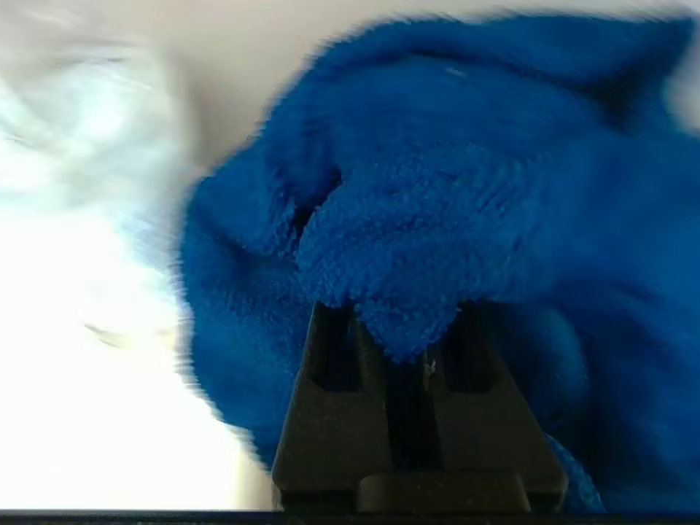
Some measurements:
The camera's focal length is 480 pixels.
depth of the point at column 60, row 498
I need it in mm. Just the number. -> 190
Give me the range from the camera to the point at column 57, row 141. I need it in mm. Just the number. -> 169
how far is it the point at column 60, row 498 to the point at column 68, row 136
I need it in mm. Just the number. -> 146
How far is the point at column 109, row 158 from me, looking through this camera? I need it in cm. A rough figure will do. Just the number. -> 17
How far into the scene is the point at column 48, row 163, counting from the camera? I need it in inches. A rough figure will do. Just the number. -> 7
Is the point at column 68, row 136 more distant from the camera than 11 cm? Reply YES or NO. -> YES
